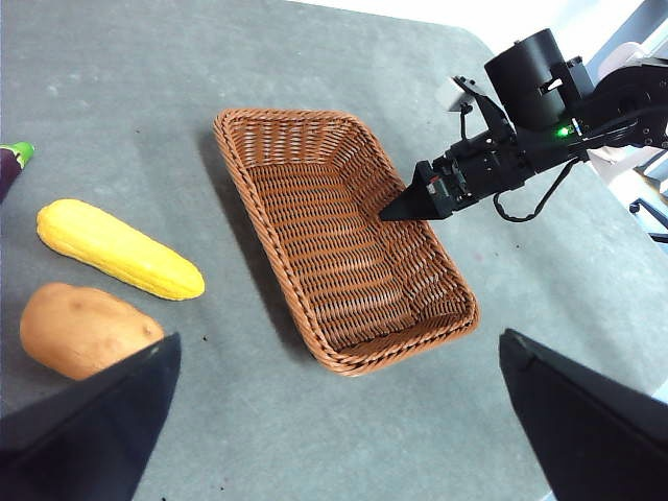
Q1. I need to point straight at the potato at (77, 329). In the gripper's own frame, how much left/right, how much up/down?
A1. 17.0 centimetres to the left, 8.3 centimetres down

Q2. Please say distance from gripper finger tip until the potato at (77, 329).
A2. 24.4 centimetres

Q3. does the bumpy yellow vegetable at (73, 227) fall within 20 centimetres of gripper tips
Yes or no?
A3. no

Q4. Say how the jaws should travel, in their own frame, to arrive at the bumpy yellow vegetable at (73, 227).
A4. 20.4 centimetres to the left, 3.8 centimetres down, 23.1 centimetres forward

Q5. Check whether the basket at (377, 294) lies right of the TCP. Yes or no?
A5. yes

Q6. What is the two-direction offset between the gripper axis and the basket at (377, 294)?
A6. 3.7 centimetres to the right, 14.5 centimetres down

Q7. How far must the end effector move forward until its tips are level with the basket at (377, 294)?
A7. 33.4 centimetres

